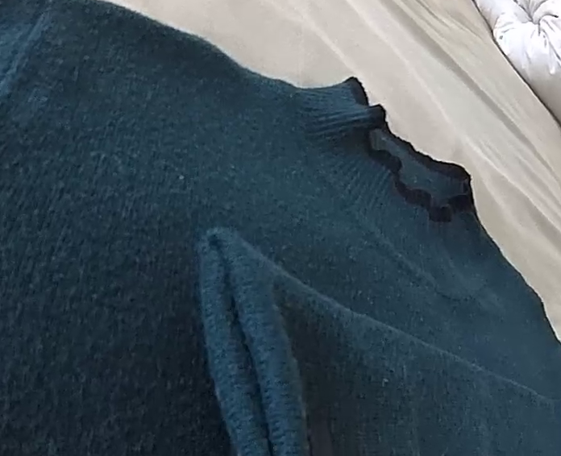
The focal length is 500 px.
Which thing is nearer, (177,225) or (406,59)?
(177,225)

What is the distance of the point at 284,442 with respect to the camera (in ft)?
0.311

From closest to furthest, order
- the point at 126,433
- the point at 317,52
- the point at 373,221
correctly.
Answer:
the point at 126,433 < the point at 373,221 < the point at 317,52

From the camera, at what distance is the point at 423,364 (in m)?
0.195

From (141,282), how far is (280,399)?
4.4 centimetres

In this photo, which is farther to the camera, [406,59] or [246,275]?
[406,59]

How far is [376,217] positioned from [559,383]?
0.218m

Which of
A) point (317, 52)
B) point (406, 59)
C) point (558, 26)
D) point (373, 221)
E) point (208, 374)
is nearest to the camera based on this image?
point (208, 374)

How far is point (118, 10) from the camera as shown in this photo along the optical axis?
16.0 cm

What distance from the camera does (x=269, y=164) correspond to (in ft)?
0.612

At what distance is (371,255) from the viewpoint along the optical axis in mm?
209

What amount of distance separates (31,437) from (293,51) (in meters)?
0.234

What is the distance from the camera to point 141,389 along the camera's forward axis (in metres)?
0.102

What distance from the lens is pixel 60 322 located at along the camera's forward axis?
0.095m

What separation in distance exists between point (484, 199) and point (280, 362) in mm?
304

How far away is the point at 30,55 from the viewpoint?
0.394ft

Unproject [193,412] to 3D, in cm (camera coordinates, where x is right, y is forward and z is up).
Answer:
(-2.1, 10.9, -4.3)

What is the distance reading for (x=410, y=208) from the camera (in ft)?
0.829

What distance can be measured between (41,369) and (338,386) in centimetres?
9.0

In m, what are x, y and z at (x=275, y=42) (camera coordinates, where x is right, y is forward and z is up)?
(-0.003, 0.252, 0.100)

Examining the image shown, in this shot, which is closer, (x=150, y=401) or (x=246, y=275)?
(x=150, y=401)

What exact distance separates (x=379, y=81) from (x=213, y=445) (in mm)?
279

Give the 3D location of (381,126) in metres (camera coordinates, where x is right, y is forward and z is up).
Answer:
(0.055, 0.263, 0.056)
